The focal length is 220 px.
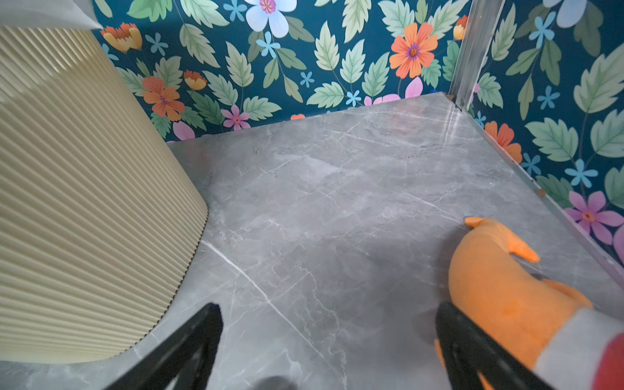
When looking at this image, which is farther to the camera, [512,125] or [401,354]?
[512,125]

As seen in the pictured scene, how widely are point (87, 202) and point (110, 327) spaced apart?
0.367 feet

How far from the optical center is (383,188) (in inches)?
12.03

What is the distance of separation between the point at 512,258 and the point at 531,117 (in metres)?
0.27

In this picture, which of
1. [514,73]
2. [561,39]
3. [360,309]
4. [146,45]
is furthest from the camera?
[146,45]

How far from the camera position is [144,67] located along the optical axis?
15.59 inches

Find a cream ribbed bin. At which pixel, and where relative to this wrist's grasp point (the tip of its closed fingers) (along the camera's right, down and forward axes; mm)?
(84, 202), offset (-176, -42, 65)

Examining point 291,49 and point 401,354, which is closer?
point 401,354

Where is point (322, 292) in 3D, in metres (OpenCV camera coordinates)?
(0.000, 0.099, 0.228)

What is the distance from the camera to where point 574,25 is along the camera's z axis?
0.26 metres

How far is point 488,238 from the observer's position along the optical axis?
0.636 ft

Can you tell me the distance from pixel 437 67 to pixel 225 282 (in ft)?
1.63

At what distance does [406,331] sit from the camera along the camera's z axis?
0.640 ft

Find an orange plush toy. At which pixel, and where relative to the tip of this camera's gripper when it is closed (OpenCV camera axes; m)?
[499, 290], offset (0.123, 0.015, 0.057)

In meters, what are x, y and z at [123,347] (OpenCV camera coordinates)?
(-0.198, 0.146, 0.218)

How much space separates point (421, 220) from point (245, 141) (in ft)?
1.11

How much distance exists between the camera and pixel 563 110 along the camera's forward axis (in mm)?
284

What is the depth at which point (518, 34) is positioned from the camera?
326 millimetres

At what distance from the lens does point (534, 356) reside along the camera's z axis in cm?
12.3
